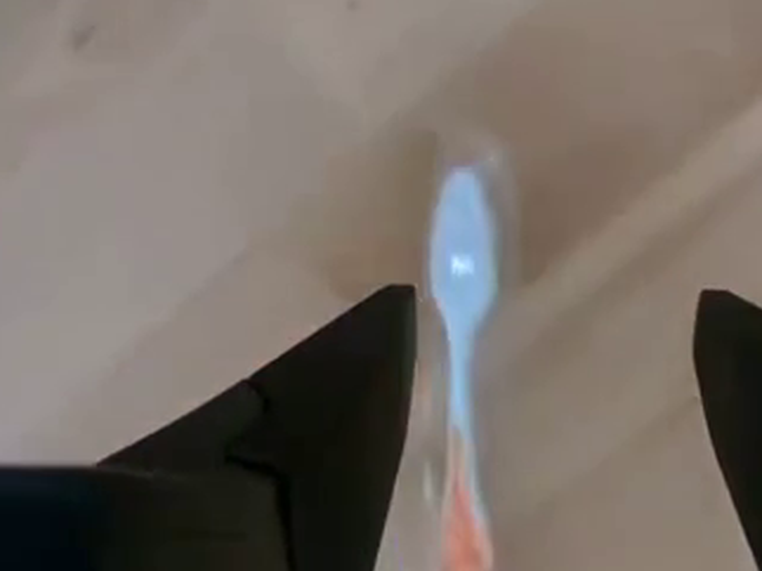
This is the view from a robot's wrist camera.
| gap fingertips the pink toothbrush at (456,371) | 6.5 cm. |
